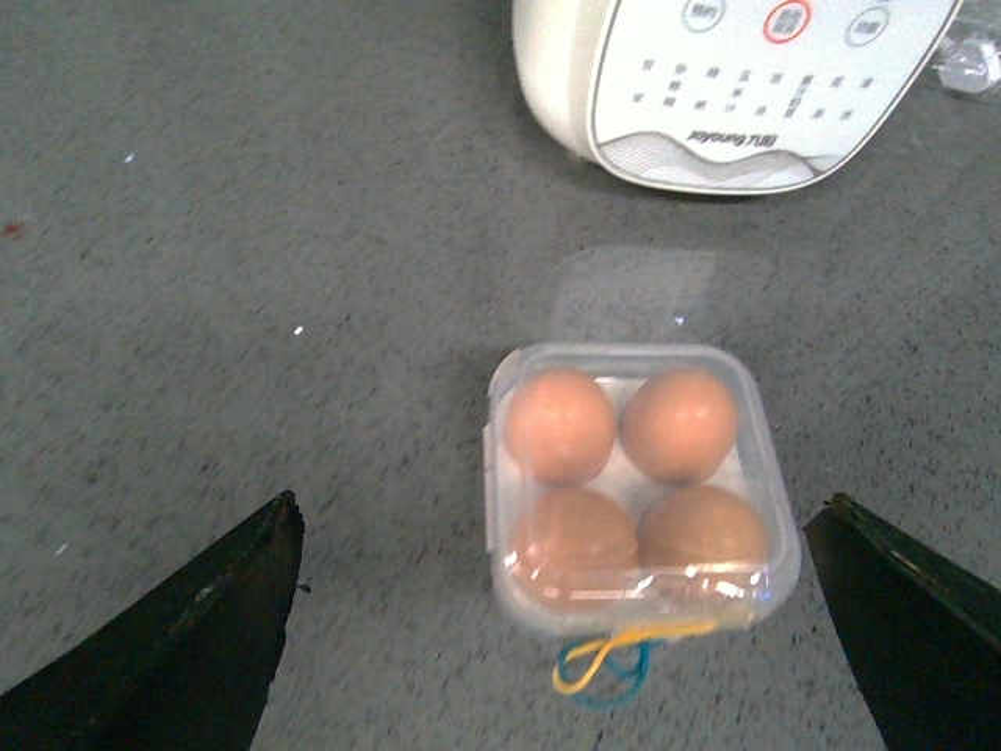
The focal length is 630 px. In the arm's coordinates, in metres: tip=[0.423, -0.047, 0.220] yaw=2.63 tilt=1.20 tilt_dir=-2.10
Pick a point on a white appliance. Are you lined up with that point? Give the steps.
White appliance: at (745, 97)
Going straight down, the gripper lands at: (499, 713)
Error right in the picture ~ 0.110 m
Error up in the picture ~ 0.244 m
Picture right, in the arm's axes = (cos(yaw), sin(yaw)) = (cos(2.63), sin(2.63)) = (-0.872, 0.490)
Picture up, in the arm's axes = (-sin(yaw), cos(yaw)) = (-0.490, -0.872)
Move = error right * picture right + error up * picture up = 0.110 * (-0.872, 0.490) + 0.244 * (-0.490, -0.872) = (-0.215, -0.159) m
Goal = tip + move = (0.423, -0.047) + (-0.215, -0.159) = (0.208, -0.206) m
Length of the move = sqrt((-0.215)**2 + (-0.159)**2) = 0.267 m
Lined up (within 0.02 m)? 0.267 >= 0.02, so no
